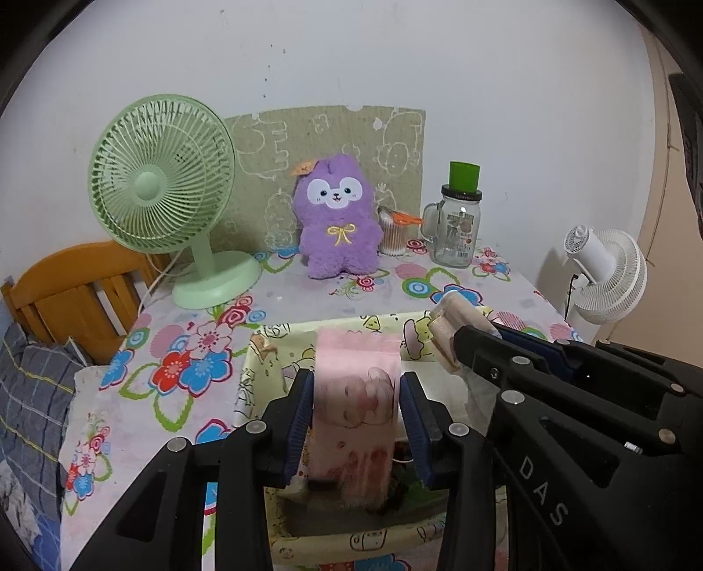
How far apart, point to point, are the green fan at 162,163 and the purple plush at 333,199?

26.4 centimeters

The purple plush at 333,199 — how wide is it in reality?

11.9 centimeters

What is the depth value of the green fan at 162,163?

21.5 centimeters

